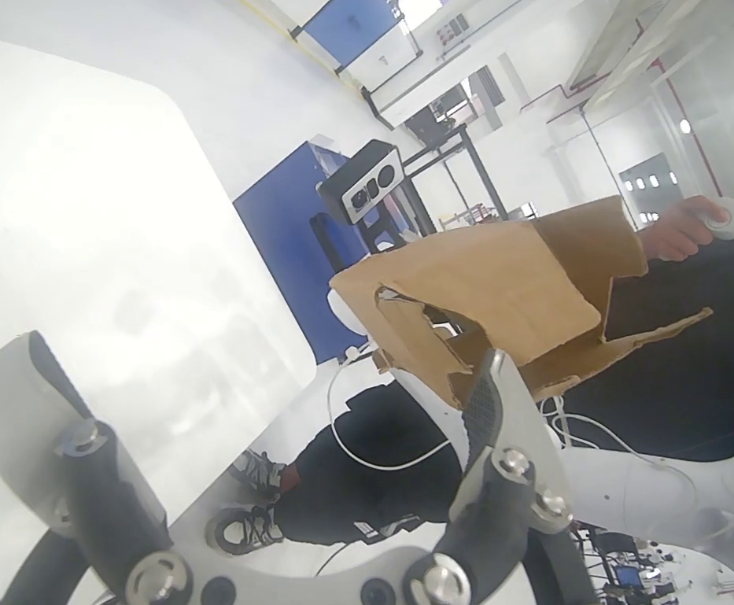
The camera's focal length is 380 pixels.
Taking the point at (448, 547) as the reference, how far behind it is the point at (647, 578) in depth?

4.67 m

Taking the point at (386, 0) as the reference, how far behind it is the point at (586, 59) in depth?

1.90 m

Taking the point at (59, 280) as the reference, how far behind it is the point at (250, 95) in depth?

2.38 m

